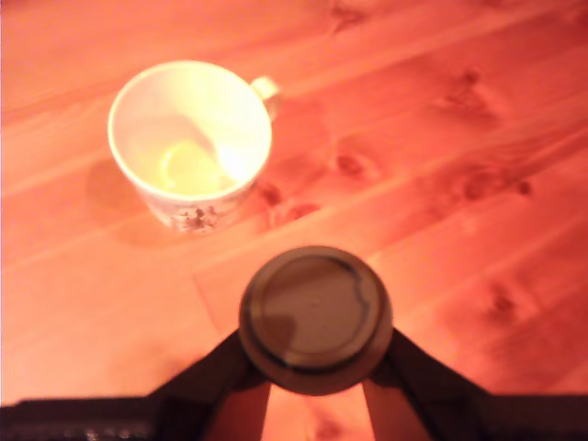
To make space for a caption beside the dark coffee capsule at pixel (316, 316), away from the coffee cup, should the image be padded on the right or left edge? Right
Suppose the photo fades out column by column, beginning on the left. Is the coffee cup gone before the middle of the picture? Yes
Does the dark coffee capsule at pixel (316, 316) fail to be farther from the camera than the coffee cup? Yes
Dragging both straight at the camera, does the coffee cup reach it before the dark coffee capsule at pixel (316, 316)? No
